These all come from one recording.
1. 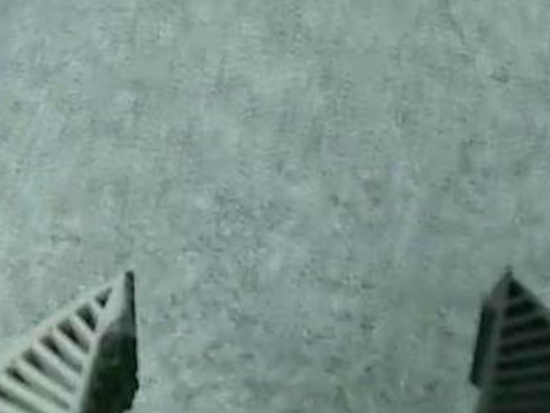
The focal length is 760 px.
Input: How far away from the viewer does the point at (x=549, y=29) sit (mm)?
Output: 290 mm
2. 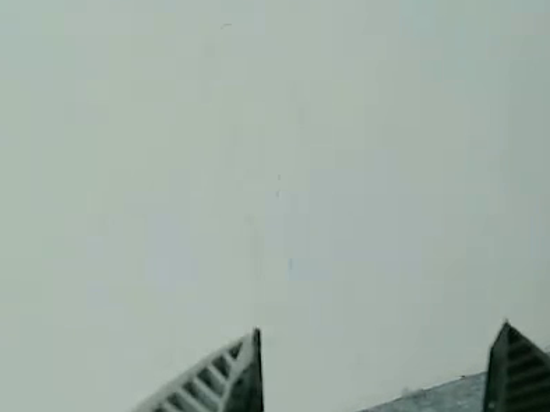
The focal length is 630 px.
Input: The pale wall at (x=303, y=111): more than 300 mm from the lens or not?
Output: yes
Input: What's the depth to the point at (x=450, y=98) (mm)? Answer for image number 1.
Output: 268 mm
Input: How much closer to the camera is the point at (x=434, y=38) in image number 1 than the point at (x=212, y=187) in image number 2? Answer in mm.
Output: 179 mm
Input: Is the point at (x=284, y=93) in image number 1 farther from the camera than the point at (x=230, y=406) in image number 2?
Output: yes
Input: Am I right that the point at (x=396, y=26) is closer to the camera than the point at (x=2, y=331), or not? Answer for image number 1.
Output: no
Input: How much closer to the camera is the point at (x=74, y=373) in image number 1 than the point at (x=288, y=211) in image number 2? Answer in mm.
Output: 366 mm
